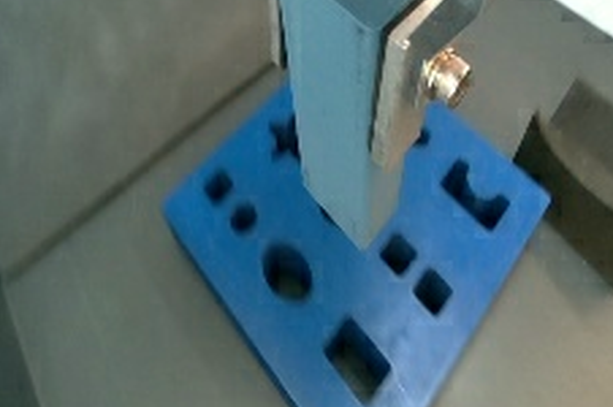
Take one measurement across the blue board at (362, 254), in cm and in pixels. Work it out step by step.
Physical size ≈ 22.4 cm
Edge pixels: (261, 356), (478, 140)
Size in the image = √((478 - 261)² + (356 - 140)²) = 306 px
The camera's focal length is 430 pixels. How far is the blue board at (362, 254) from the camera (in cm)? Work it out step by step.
Depth = focal length × physical size / size in the image = 430 × 22.4 / 306 = 31.5 cm
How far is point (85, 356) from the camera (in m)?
0.345
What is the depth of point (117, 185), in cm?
41.1
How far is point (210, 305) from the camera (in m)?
0.361
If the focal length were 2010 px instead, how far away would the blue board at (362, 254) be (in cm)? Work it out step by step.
Depth = focal length × physical size / size in the image = 2010 × 22.4 / 306 = 147.1 cm
